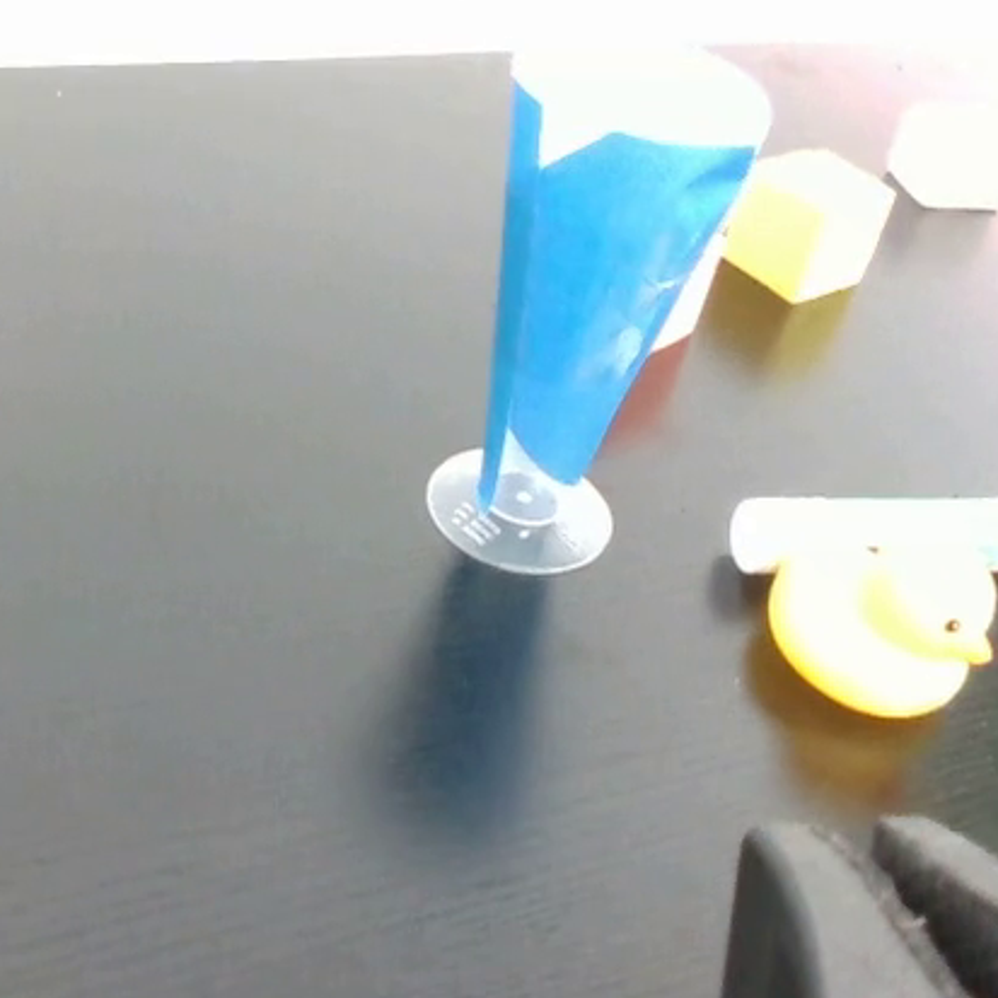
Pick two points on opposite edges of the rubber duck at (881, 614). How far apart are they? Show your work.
True span ≈ 4.0 cm
Edge pixels: (877, 716), (885, 552)
Span in the image = √((885 − 877)² + (716 − 552)²) = 164 px
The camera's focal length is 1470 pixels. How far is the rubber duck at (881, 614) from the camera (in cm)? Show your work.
Distance from the camera = focal length × true span / span in the image = 1470 × 4.0 / 164 = 35.9 cm
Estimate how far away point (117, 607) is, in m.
0.36
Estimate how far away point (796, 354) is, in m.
0.49
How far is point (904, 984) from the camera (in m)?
0.09
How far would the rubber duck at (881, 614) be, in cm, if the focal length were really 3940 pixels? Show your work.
Distance from the camera = focal length × true span / span in the image = 3940 × 4.0 / 164 = 96.1 cm
